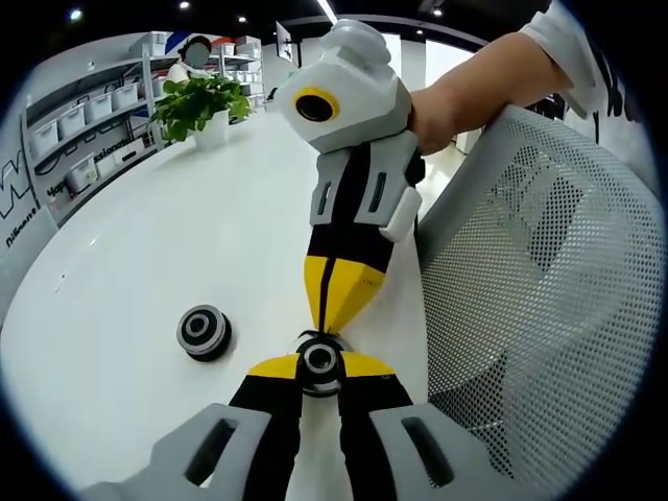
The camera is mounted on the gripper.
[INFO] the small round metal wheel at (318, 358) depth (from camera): 128 mm
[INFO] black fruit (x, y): can't see any black fruit
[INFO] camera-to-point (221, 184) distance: 364 mm
